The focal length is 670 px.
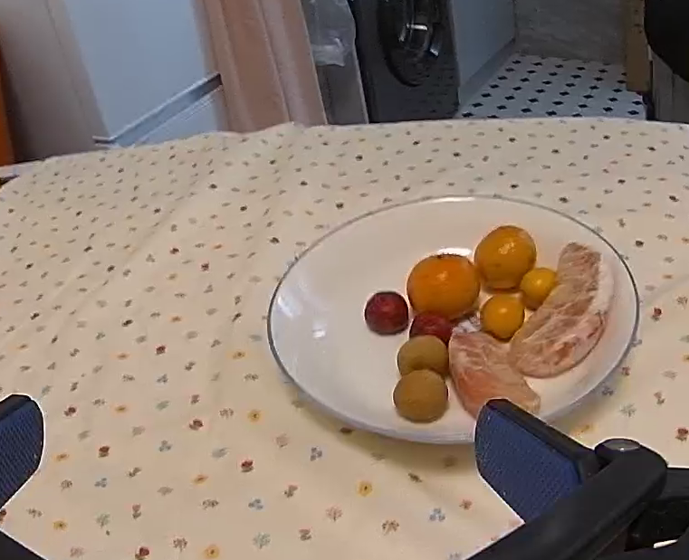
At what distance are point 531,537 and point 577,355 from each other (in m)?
0.284

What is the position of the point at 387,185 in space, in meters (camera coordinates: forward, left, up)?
(0.548, -0.035, 0.076)

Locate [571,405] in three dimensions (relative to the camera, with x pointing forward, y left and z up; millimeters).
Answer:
(290, -103, -57)

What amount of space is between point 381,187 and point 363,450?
27.4 cm

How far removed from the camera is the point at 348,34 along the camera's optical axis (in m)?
1.638

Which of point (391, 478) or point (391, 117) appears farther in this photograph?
point (391, 117)

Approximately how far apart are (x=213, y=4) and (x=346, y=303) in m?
1.063

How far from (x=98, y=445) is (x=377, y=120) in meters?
1.631

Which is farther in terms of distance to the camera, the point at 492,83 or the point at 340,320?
the point at 492,83

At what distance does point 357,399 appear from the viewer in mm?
354

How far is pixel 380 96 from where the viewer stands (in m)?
1.876

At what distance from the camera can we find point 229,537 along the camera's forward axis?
0.976 ft

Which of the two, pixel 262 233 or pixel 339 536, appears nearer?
pixel 339 536

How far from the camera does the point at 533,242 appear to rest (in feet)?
1.310

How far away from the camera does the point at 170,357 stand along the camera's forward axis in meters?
0.415

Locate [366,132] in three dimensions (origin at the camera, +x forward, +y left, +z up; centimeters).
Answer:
(63.7, -2.2, 14.0)

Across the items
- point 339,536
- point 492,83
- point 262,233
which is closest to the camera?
point 339,536

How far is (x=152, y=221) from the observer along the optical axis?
0.560 meters

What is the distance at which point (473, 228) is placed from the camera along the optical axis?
0.432m

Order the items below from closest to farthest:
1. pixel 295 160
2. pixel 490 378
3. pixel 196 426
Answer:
pixel 490 378, pixel 196 426, pixel 295 160

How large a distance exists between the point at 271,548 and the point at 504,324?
0.173m

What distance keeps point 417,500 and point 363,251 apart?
0.584 ft

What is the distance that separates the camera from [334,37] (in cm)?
161.8
